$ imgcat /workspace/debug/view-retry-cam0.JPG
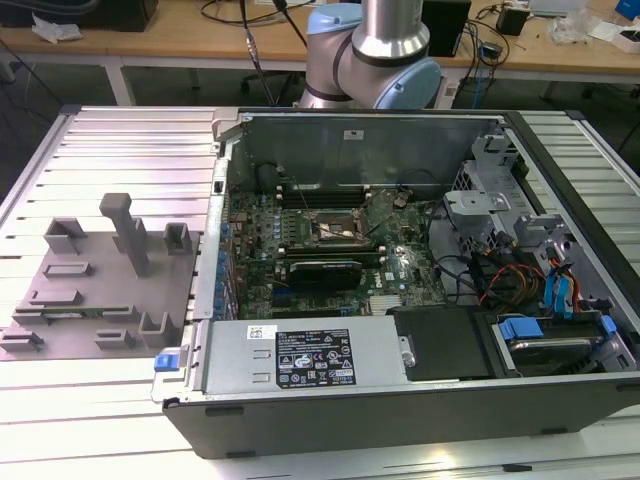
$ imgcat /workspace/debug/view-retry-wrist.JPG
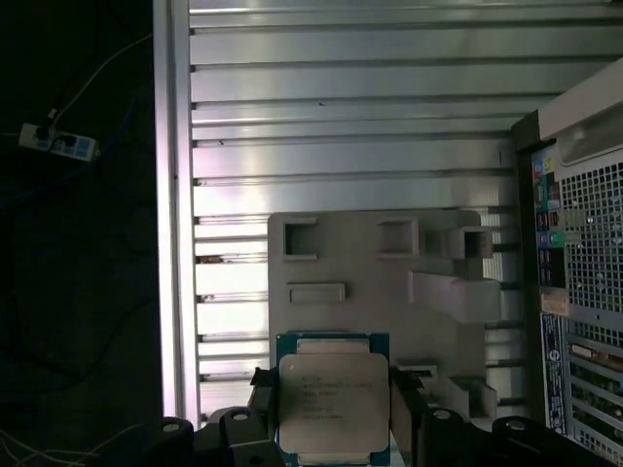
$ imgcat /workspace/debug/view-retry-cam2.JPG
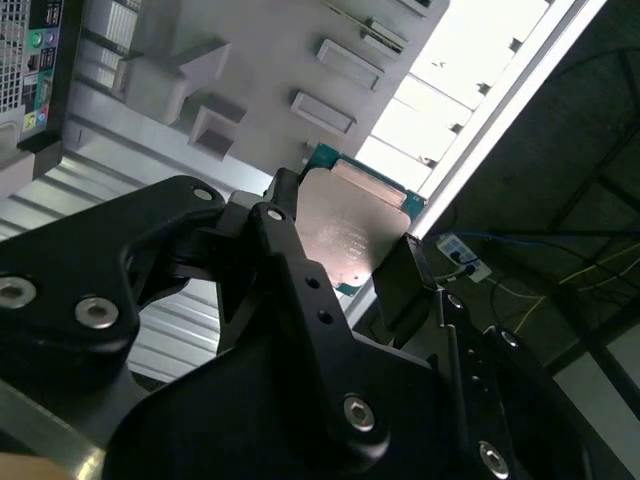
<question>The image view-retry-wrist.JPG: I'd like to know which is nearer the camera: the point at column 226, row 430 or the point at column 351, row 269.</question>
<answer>The point at column 226, row 430</answer>
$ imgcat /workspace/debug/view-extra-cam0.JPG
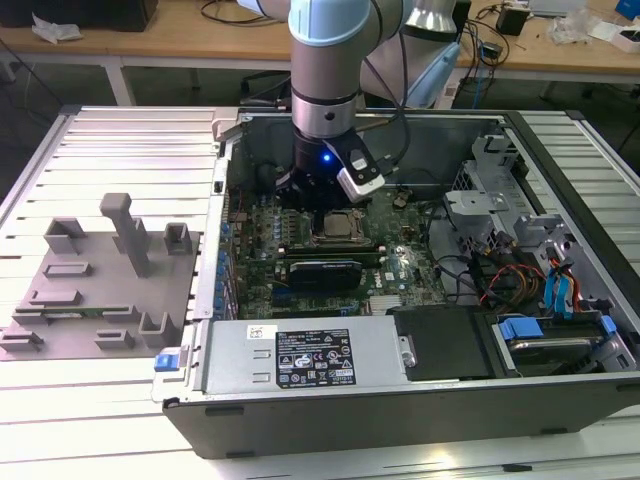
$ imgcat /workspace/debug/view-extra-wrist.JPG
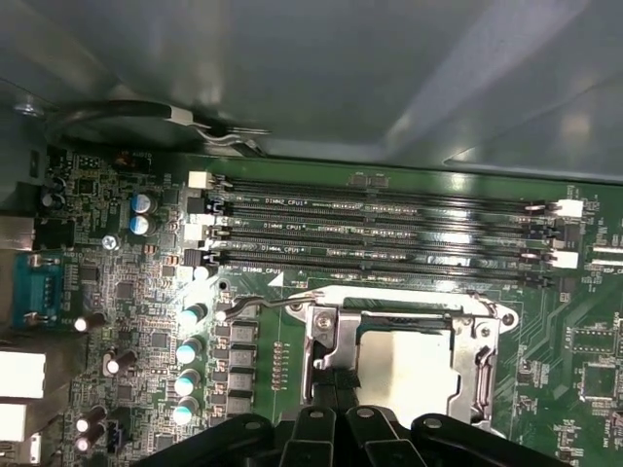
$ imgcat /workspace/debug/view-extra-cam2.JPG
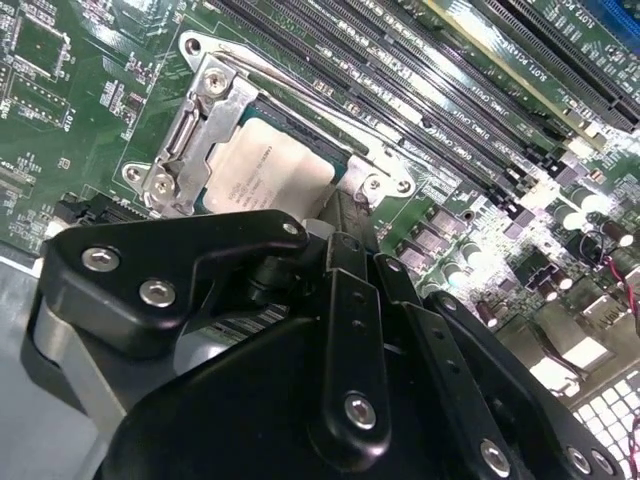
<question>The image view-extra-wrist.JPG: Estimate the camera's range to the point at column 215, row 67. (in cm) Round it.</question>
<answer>Approximately 9 cm</answer>
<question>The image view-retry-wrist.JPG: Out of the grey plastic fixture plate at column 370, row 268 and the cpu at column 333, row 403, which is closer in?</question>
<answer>The cpu</answer>
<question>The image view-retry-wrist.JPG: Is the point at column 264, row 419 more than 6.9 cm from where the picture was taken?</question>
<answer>Yes</answer>
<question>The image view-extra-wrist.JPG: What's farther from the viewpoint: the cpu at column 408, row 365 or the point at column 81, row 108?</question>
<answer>The cpu at column 408, row 365</answer>
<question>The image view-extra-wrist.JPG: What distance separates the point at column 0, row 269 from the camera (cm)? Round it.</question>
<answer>Approximately 15 cm</answer>
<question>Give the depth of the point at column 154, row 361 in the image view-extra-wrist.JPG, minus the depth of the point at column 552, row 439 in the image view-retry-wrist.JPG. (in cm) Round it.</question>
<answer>8 cm</answer>
